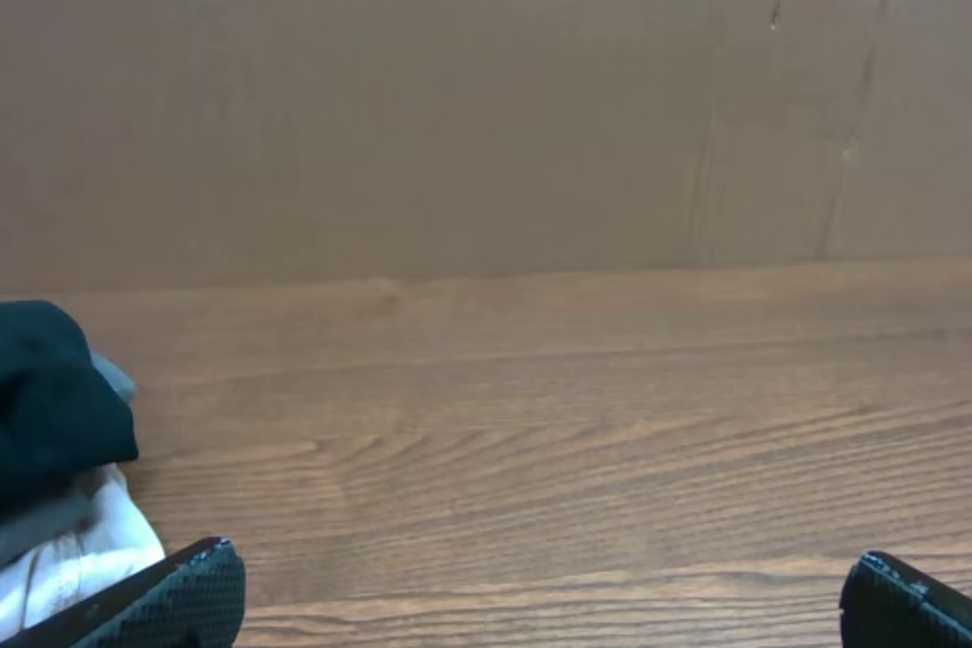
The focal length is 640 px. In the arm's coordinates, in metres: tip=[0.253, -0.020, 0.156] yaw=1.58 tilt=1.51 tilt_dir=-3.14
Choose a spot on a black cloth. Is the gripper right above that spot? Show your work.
Black cloth: at (28, 420)
Where the gripper would land: below the image
Error right in the image ≈ -0.195 m
Error up in the image ≈ 0.128 m
Image right, in the arm's axes = (cos(yaw), sin(yaw)) = (cos(1.58), sin(1.58)) = (-0.009, 1.000)
Image up, in the arm's axes = (-sin(yaw), cos(yaw)) = (-1.000, -0.009)
Move = error right × image right + error up × image up = -0.195 × (-0.009, 1.000) + 0.128 × (-1.000, -0.009) = (-0.126, -0.196) m
Goal = tip + move = (0.253, -0.020) + (-0.126, -0.196) = (0.127, -0.216) m
Length of the move = √((-0.126)² + (-0.196)²) = 0.233 m
Lined up (within 0.02 m)? 0.233 ≥ 0.02, so no
